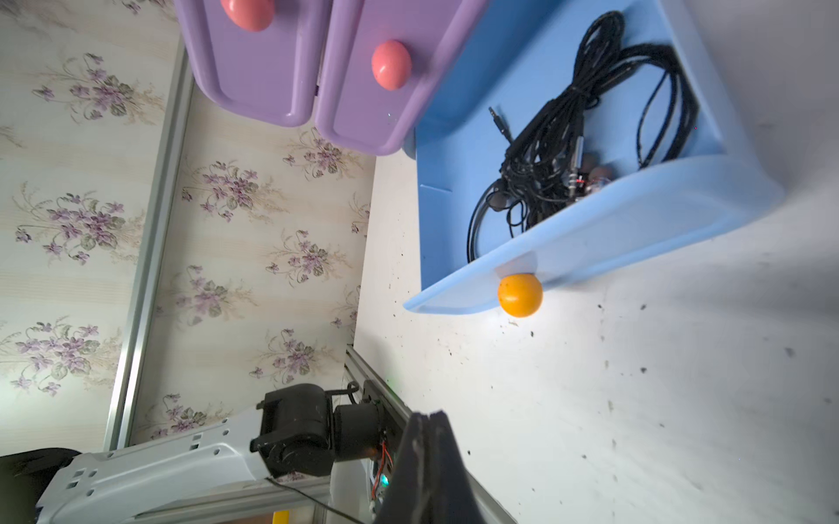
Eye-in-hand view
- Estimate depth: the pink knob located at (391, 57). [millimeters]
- Close to 167 mm.
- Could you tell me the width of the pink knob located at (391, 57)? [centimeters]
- The pink knob located at (391, 57): about 2.3 cm.
